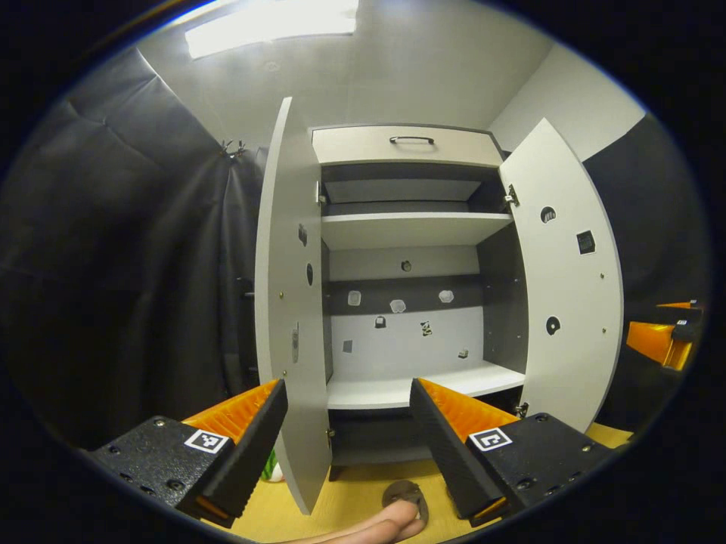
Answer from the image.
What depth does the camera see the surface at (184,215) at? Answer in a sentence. That's 23.7 inches.
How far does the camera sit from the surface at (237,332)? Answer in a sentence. That's 28.8 inches.
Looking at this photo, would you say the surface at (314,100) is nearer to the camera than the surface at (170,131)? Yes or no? No
